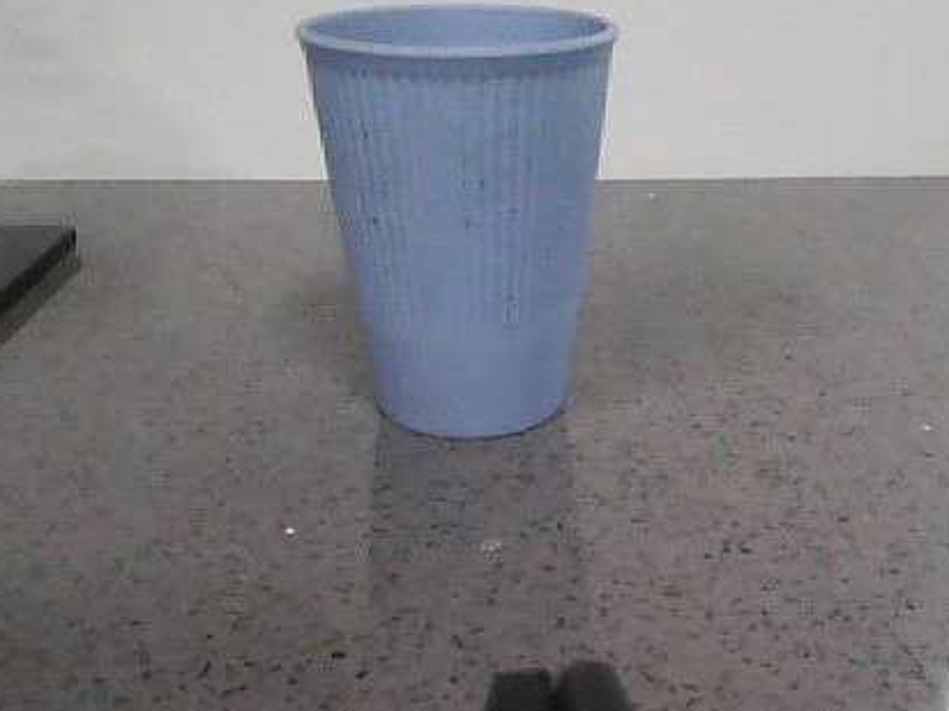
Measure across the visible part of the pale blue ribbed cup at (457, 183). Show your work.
Physical span ≈ 12.7 cm
Edge pixels: (457, 5), (457, 438)
Span in the image = 438 − 5 = 433 px
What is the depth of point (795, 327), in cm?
40.3
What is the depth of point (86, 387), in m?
0.352
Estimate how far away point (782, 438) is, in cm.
32.6
